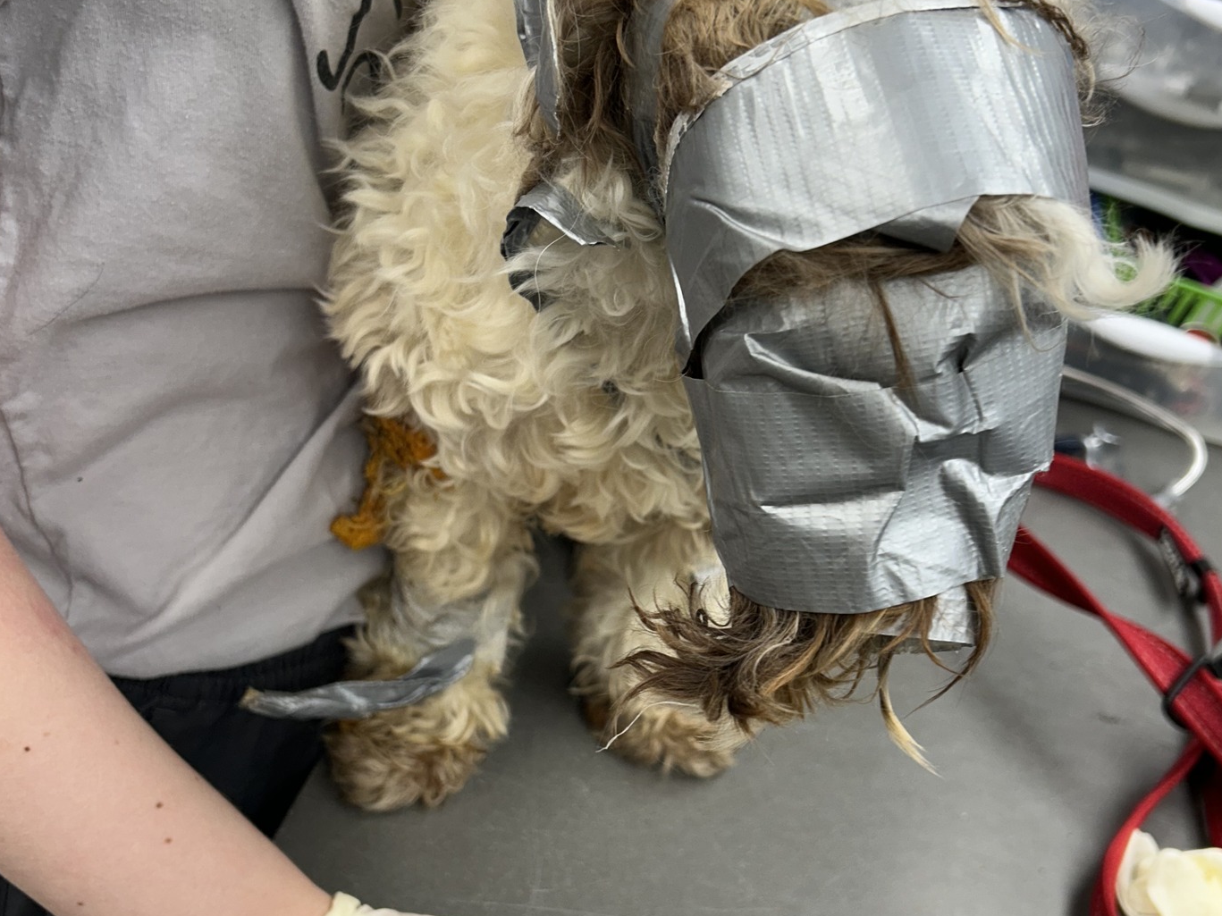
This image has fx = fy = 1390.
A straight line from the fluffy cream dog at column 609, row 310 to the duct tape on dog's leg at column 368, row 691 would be 0.21 metres long.
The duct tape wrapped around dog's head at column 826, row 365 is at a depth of 0.34 metres.
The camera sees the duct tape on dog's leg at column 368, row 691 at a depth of 0.53 metres.
